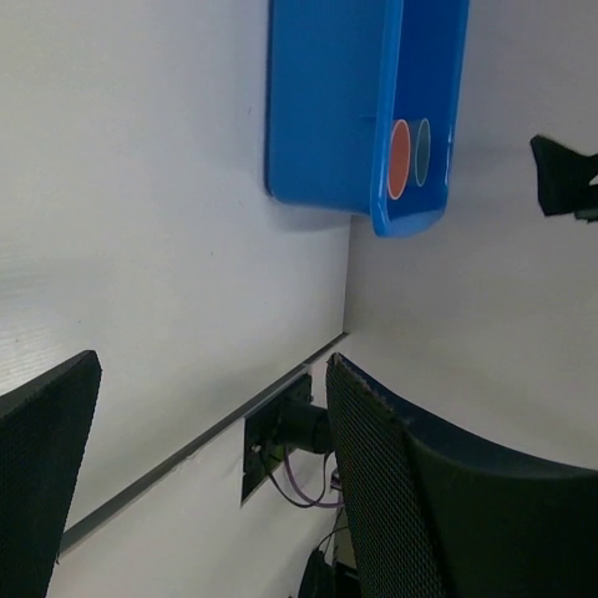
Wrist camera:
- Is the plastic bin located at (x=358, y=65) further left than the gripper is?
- no
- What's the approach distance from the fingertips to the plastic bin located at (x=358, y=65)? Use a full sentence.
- Along where the gripper points, the separation between its tips and the plastic bin located at (x=358, y=65) is 388 mm.
